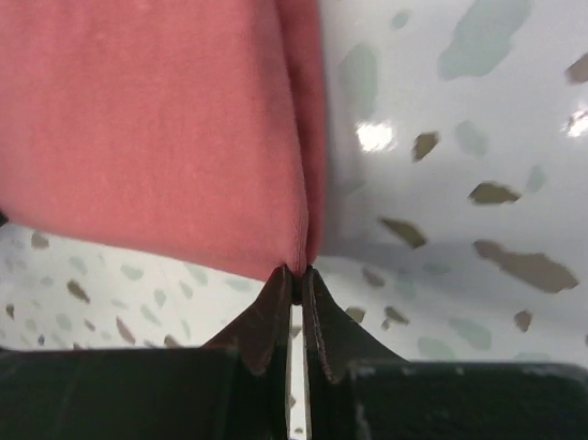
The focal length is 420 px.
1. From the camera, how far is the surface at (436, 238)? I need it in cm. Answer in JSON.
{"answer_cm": 13.9}
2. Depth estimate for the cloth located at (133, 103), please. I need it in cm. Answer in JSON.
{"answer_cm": 15.9}
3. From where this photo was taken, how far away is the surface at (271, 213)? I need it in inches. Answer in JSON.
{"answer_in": 5.8}
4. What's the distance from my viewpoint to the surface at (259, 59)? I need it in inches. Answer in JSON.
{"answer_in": 5.1}
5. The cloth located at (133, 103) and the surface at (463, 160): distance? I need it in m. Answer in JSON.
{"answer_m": 0.119}
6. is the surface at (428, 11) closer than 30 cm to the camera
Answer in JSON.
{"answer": true}
